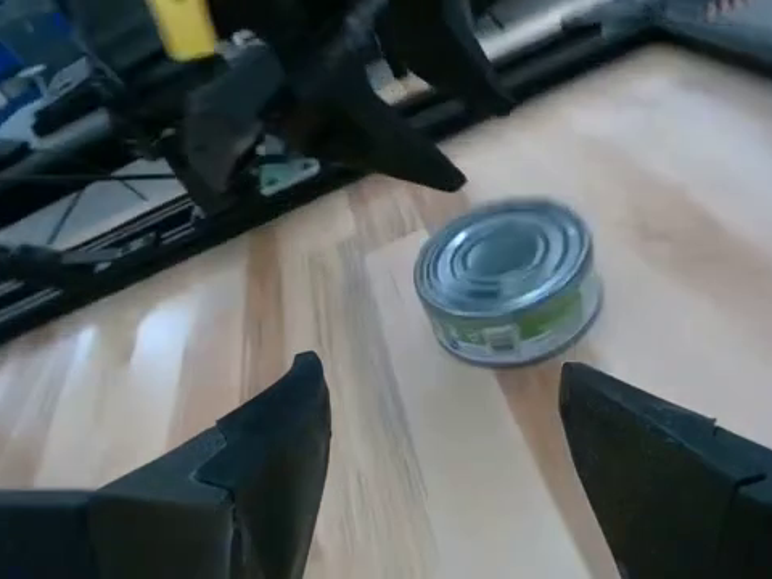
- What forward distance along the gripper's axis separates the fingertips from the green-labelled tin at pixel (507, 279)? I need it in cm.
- 11.6 centimetres in the pointing direction.
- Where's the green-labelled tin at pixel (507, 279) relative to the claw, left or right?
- Right, judging by the image.
